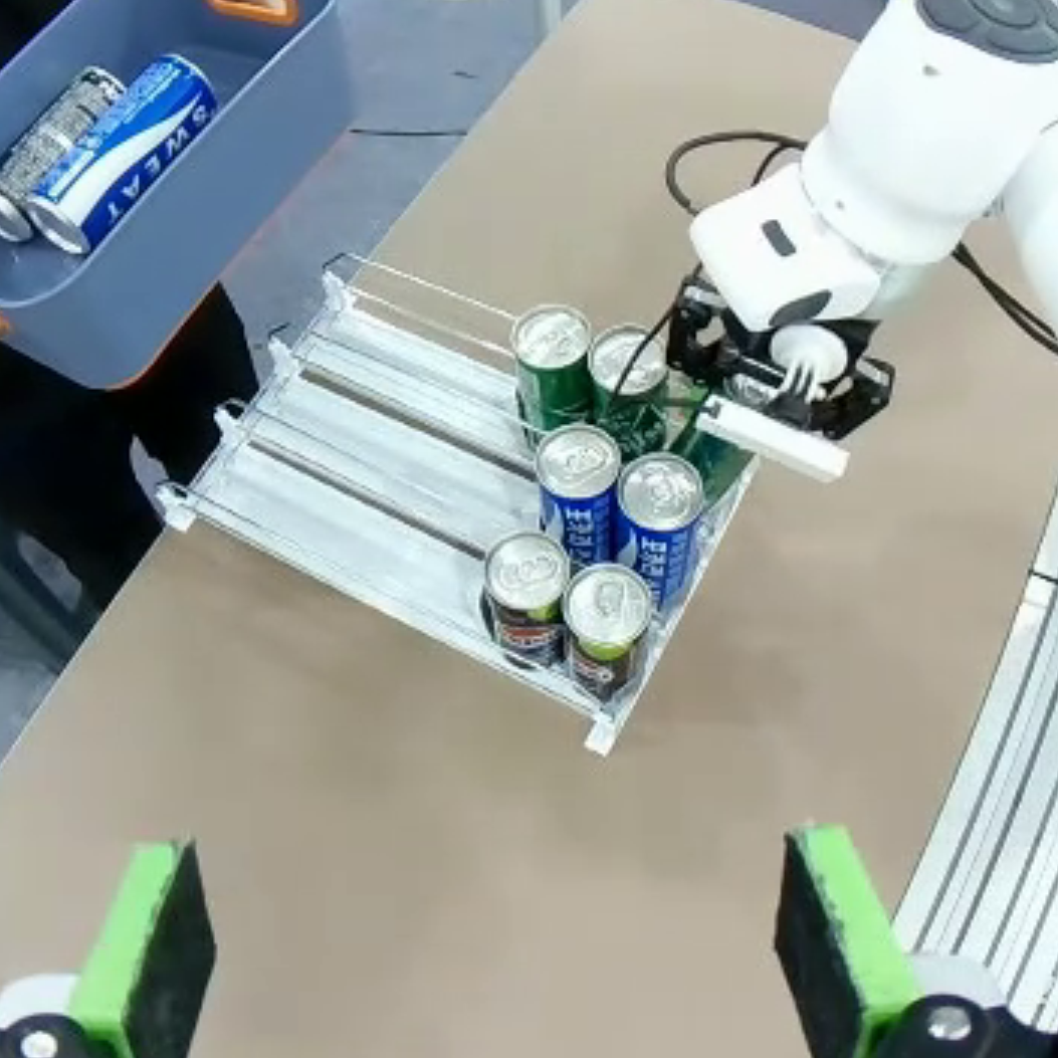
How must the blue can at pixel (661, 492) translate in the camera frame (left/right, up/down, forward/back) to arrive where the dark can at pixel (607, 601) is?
33 millimetres left, 63 millimetres down, 10 millimetres back
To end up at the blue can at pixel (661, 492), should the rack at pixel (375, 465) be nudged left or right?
right
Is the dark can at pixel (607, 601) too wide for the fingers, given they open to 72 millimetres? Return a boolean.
false
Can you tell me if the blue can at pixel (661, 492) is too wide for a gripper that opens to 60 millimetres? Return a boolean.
false
